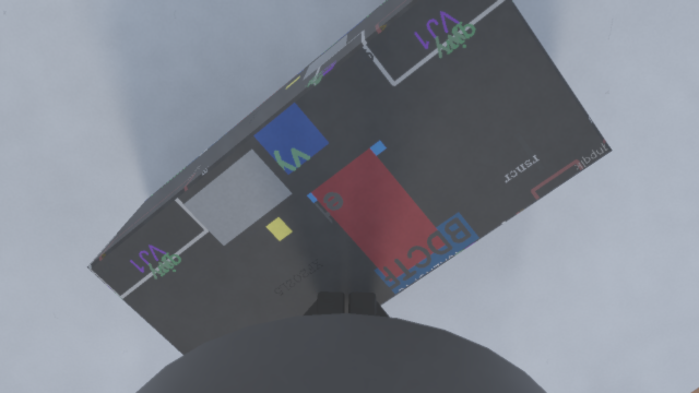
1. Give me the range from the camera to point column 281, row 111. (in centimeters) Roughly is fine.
13
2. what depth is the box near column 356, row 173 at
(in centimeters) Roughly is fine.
13
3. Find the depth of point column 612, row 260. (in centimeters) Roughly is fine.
19
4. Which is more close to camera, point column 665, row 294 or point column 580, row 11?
point column 580, row 11
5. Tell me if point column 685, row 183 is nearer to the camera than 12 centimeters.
no
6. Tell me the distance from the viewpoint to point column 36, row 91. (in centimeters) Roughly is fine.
17
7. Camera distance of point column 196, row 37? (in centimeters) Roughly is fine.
17
